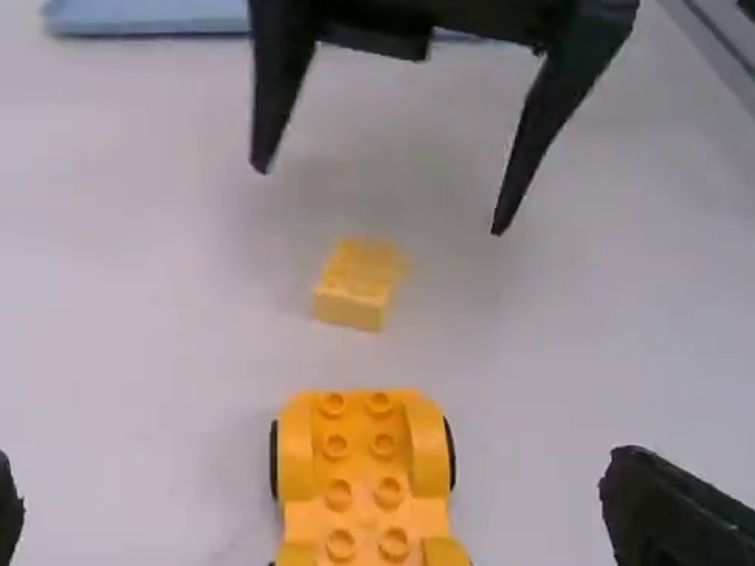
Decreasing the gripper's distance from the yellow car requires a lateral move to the right.
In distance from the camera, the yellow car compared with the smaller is closer.
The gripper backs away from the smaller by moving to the left.
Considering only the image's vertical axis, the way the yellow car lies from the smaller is down.
